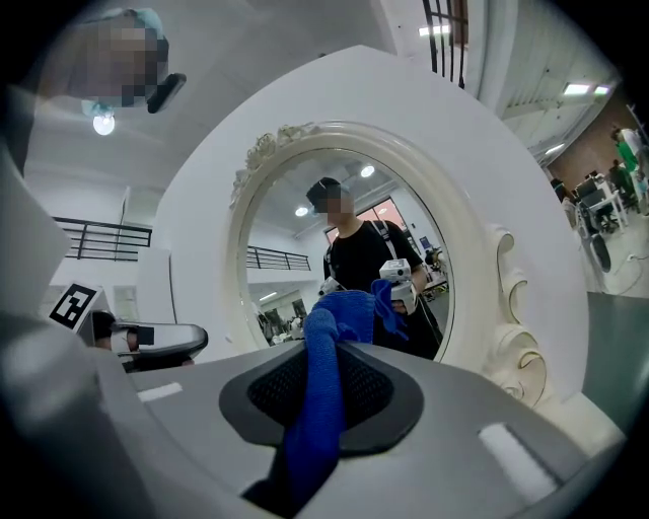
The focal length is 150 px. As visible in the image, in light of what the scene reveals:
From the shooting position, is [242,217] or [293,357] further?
[242,217]

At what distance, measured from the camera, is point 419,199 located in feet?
0.656

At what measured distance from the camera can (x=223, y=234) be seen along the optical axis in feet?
1.224

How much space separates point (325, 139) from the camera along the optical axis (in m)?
0.251

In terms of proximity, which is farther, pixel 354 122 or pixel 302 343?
pixel 354 122

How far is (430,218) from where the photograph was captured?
0.644ft

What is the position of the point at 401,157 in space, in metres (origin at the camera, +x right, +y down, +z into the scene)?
(0.110, -0.151, 0.181)

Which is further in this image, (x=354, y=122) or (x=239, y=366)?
(x=354, y=122)

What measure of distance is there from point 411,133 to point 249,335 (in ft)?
1.747

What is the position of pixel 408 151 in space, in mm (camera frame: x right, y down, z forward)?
(119, -158, 173)

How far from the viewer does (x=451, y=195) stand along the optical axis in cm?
15.2

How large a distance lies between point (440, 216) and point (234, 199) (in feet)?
1.475

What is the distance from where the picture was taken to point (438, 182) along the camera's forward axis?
0.520ft

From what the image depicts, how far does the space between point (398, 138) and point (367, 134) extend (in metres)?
0.052

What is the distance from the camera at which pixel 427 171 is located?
0.164 m

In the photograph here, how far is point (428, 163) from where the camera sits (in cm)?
16.1

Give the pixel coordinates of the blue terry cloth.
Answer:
(315, 406)

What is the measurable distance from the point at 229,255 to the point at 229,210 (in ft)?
0.411
